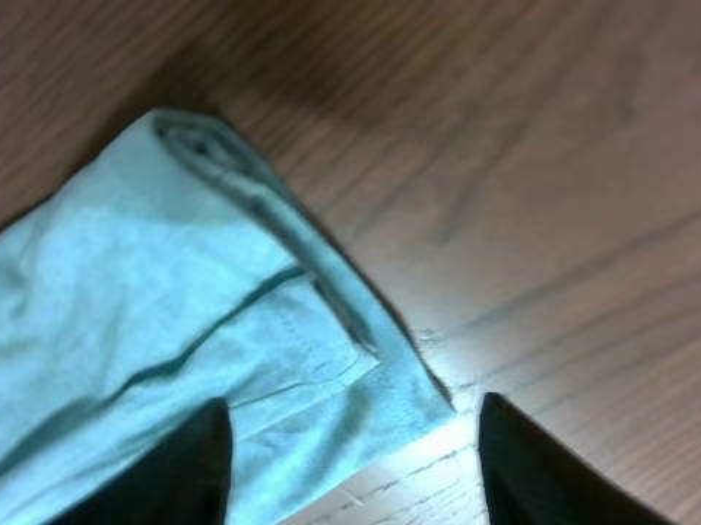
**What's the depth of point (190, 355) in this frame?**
18.0 cm

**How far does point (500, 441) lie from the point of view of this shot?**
8.1 cm

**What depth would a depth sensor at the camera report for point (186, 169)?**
15.7 cm

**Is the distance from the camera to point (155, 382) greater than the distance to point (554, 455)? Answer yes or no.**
yes

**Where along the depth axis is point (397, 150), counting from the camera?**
16.5 cm

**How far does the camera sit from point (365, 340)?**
18.3 cm

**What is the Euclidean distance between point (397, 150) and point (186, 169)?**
7.2 cm

